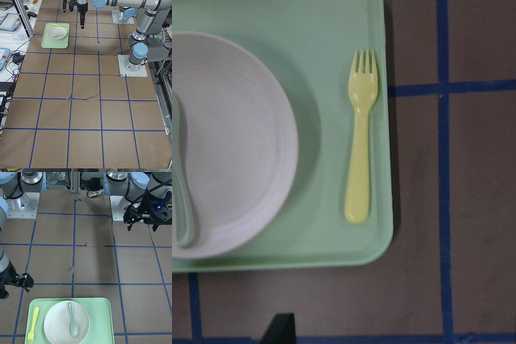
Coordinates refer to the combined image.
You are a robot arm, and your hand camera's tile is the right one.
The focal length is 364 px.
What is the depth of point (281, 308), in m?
0.349
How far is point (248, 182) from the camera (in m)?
0.339
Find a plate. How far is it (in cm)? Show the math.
Pixel: (234, 141)
Edge pixels: (211, 35), (211, 256)
Span in the image = 256 - 35 = 221 px
Actual span ≈ 19.6 cm
Distance from the camera = focal length · actual span / span in the image = 364 · 19.6 / 221 = 32.3 cm
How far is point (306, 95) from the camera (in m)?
0.330
